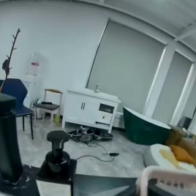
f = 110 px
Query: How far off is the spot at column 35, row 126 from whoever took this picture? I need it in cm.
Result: 205.1
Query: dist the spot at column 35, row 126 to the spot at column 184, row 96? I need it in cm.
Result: 359.9
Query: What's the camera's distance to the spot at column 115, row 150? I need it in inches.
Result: 66.5
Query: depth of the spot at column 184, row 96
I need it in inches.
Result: 98.0
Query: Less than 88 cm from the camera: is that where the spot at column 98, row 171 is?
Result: no
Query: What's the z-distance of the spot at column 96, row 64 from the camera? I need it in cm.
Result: 266.9
